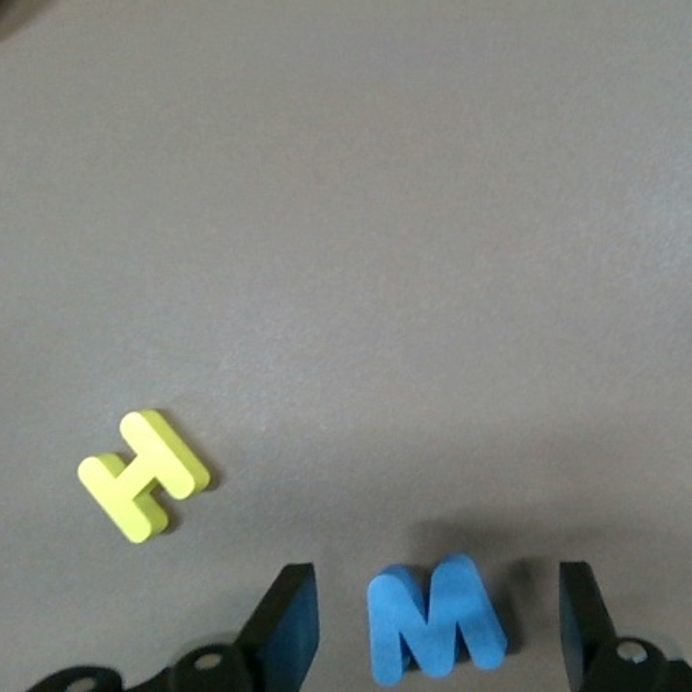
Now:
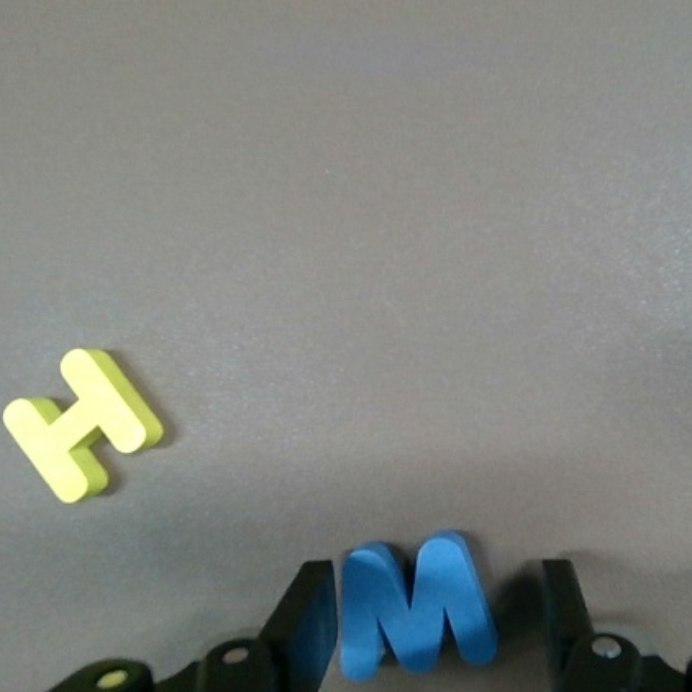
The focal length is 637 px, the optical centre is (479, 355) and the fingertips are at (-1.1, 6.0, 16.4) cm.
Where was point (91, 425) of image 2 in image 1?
[149, 476]
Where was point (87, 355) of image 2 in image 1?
[141, 416]
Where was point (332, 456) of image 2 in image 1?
[353, 492]
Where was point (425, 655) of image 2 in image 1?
[443, 660]
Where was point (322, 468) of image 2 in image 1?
[346, 501]
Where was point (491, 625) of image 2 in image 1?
[499, 632]
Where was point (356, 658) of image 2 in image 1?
[384, 667]
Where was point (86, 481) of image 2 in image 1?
[149, 523]
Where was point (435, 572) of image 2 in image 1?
[448, 588]
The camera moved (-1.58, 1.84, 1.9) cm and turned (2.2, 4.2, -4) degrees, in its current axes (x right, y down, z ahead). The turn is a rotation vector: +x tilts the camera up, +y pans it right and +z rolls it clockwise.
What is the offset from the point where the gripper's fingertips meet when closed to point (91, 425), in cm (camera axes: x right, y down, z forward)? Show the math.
Same point in image 1: (149, 476)
Lens distortion: small
Without the rotation = (149, 476) rotated by (-2.2, -4.2, 4) degrees = (75, 481)
Shift in y = 481 - 425 = 56 px
Pixels from centre = 481 - 355 = 126 px
Depth = (focal length × move down - pixels from centre × move ahead) / shift = (637 × 1.84 - 126 × 1.9) / 56 = (1172.08 - 239.4) / 56 = 932.68 / 56 = 16.7 cm
Right of the camera = (x - centre x) × depth / focal length = (91 - 479) × 16.7 / 637 = -10.2 cm
Down from the camera = (y - centre y) × depth / focal length = (425 - 355) × 16.7 / 637 = 1.8 cm
Offset = (right, down, depth) - fingertips = (-10.2, 1.8, 16.7) - (-1.1, 6.0, 16.4) = (-9.1, -4.2, 0.3) cm
Between the fingers? no
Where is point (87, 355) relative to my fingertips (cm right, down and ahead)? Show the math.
Same point in image 1: (141, 416)
Lens distortion: small
Without the rotation = (141, 416) rotated by (-2.2, -4.2, 4) degrees = (73, 417)
Shift in y = 417 - 355 = 62 px
Pixels from centre = 417 - 355 = 62 px
Depth = (focal length × move down - pixels from centre × move ahead) / shift = (637 × 1.84 - 62 × 1.9) / 62 = (1172.08 - 117.8) / 62 = 1054.28 / 62 = 17.0 cm
Right of the camera = (x - centre x) × depth / focal length = (87 - 479) × 17.0 / 637 = -10.5 cm
Down from the camera = (y - centre y) × depth / focal length = (355 - 355) × 17.0 / 637 = 0.0 cm
Offset = (right, down, depth) - fingertips = (-10.5, 0.0, 17.0) - (-1.1, 6.0, 16.4) = (-9.4, -6.0, 0.6) cm
Between the fingers? no
